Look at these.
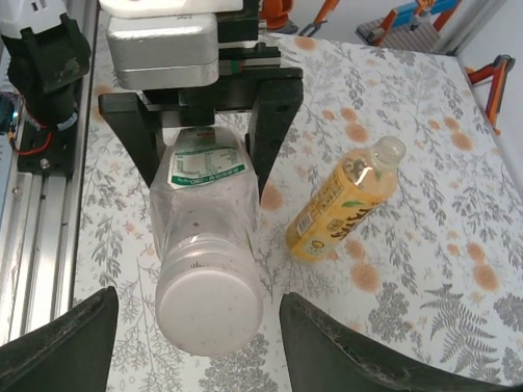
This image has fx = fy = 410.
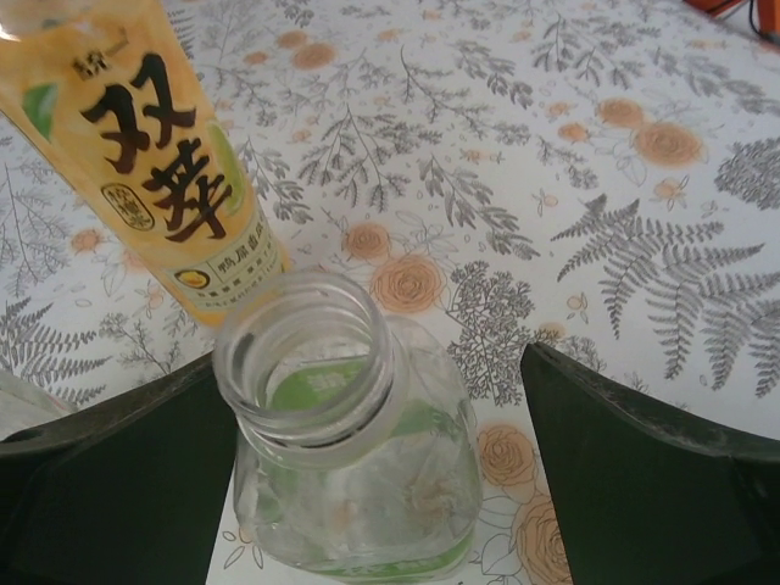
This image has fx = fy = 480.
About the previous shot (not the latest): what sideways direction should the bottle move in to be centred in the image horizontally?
left
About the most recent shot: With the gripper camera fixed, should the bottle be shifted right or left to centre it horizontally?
right
